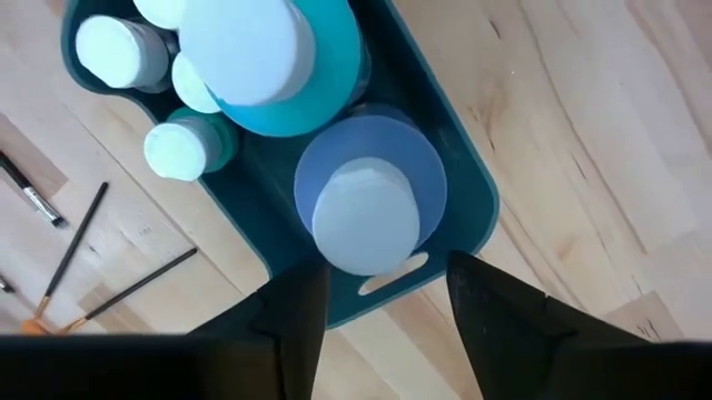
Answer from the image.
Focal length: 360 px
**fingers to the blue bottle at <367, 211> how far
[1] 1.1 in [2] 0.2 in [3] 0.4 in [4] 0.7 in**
[1]

